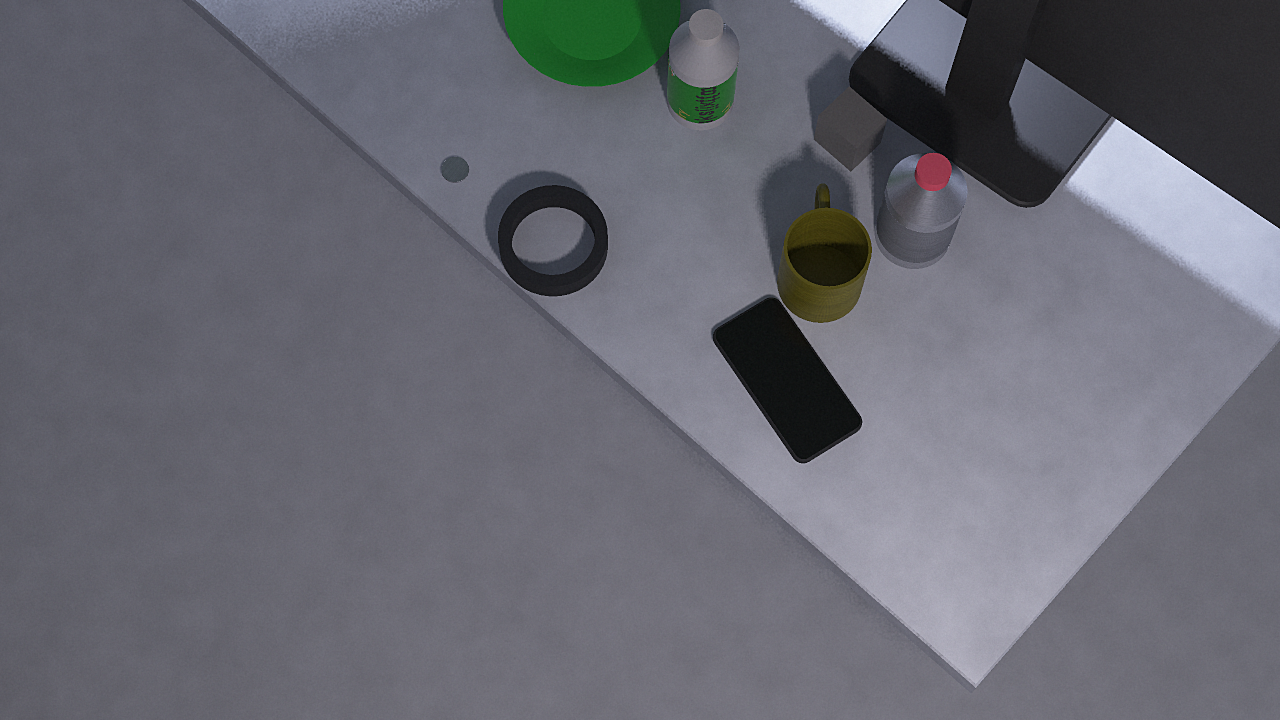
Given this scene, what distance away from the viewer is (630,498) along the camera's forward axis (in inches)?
101.45

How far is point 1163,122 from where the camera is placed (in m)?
1.863

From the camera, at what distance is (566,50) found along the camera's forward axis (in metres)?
2.027

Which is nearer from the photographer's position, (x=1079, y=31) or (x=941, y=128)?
(x=1079, y=31)

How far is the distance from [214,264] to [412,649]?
1.791 ft

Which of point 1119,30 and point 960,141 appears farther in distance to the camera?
point 960,141

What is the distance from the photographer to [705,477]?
8.485ft

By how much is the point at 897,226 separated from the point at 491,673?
87.3cm

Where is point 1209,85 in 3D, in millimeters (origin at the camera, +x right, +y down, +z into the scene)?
(465, -224, 1771)

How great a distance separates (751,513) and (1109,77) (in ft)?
2.857

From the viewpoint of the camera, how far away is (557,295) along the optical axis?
1.948 meters

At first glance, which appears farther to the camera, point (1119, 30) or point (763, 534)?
point (763, 534)

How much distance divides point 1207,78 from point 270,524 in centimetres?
127.4

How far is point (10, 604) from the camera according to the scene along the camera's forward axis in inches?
99.50

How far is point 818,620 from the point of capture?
2.530m

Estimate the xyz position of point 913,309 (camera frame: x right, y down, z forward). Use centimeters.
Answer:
(24.6, -4.5, 194.9)

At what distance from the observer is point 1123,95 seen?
187.0 centimetres
